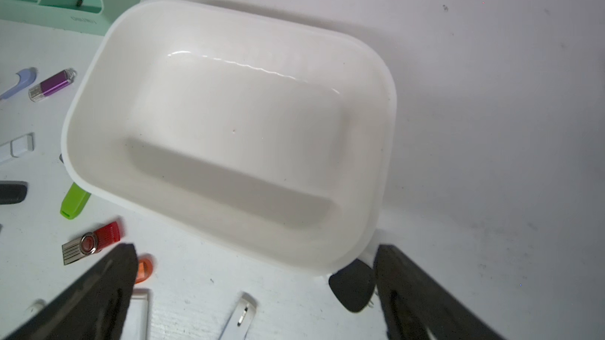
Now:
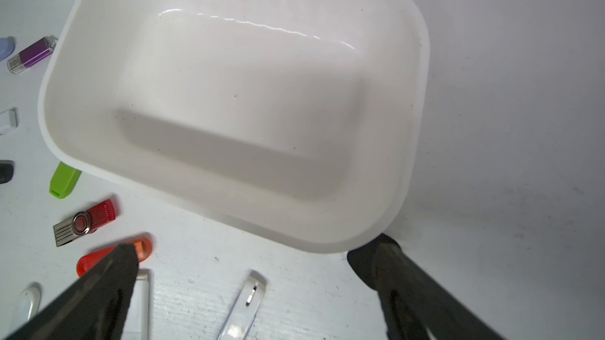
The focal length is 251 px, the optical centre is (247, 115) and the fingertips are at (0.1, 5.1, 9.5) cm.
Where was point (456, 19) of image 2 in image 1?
[426, 70]
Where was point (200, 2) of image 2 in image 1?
[205, 46]
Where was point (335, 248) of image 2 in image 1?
[319, 270]
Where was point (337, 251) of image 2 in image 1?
[321, 274]
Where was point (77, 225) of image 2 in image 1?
[84, 245]
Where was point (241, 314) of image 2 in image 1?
[232, 334]
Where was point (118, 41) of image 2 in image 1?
[132, 77]
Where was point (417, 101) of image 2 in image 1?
[386, 146]
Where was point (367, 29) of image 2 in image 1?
[348, 80]
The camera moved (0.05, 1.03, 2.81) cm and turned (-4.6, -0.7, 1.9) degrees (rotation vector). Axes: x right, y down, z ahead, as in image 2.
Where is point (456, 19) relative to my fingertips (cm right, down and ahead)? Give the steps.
In image 1: (426, 70)
Lens distortion: small
Corrected for the turn = (426, 70) rotated by (4.6, 0.7, -1.9) degrees = (432, 42)
Disparity in x = 432 - 456 = -24 px
Pixels from centre = 432 - 247 = 185 px
Depth = (focal length · move right - pixels from centre · move ahead) / disparity = (251 · 0.05 - 185 · 2.81) / (-24) = (12.55 - 519.85) / (-24) = -507.3 / (-24) = 21.1 cm
Right of the camera ≈ 17.6 cm
Down from the camera ≈ -7.5 cm
From the fingertips = (right, down, depth) - fingertips = (17.6, -7.5, 21.1) - (0.1, 5.1, 9.5) = (17.5, -12.6, 11.6) cm
Between the fingers? no
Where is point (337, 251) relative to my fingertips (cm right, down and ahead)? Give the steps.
In image 1: (321, 274)
Lens distortion: small, but non-square pixels can throw off triangulation
Depth by eye ≈ 13.1 cm
Right of the camera ≈ 4.7 cm
Down from the camera ≈ 6.6 cm
From the fingertips = (right, down, depth) - fingertips = (4.7, 6.6, 13.1) - (0.1, 5.1, 9.5) = (4.6, 1.5, 3.6) cm
Between the fingers? no
